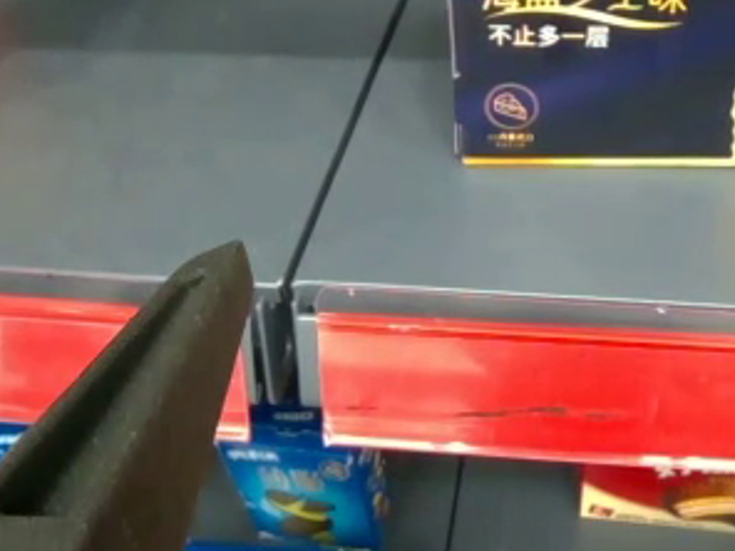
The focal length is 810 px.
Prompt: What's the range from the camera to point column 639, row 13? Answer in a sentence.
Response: Seen from the camera, point column 639, row 13 lies at a depth of 222 millimeters.

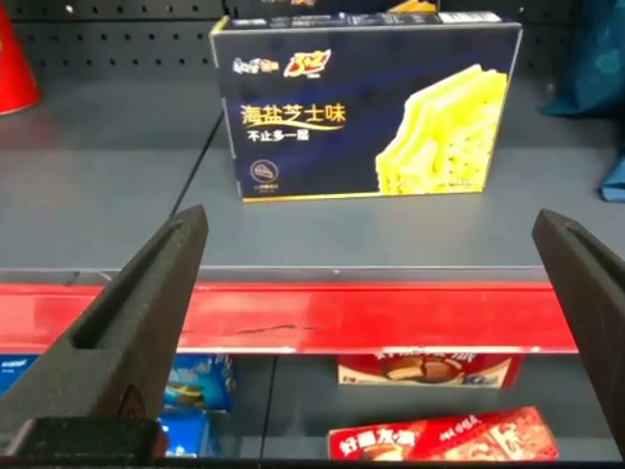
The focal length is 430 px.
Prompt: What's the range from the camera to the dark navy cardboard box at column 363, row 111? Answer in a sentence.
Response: Seen from the camera, the dark navy cardboard box at column 363, row 111 lies at a depth of 237 millimeters.

